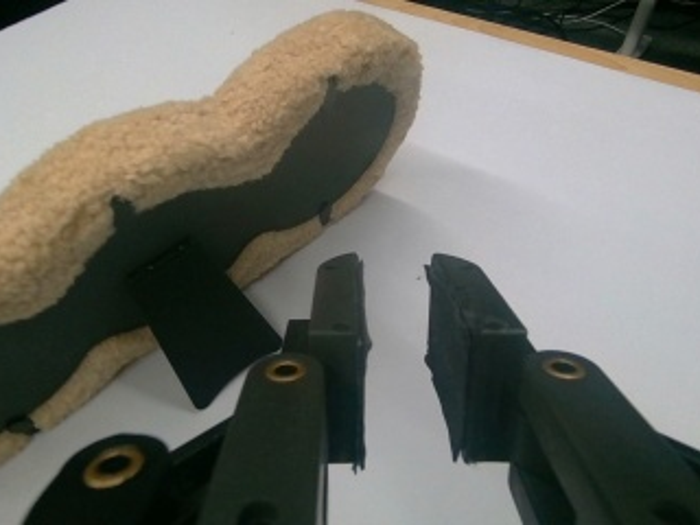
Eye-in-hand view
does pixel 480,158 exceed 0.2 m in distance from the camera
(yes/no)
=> Yes
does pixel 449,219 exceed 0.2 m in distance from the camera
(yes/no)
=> Yes
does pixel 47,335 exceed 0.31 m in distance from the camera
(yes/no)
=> No
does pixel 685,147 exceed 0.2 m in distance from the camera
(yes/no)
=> Yes
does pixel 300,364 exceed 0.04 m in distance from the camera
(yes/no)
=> Yes
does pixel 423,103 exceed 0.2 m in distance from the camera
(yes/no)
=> Yes
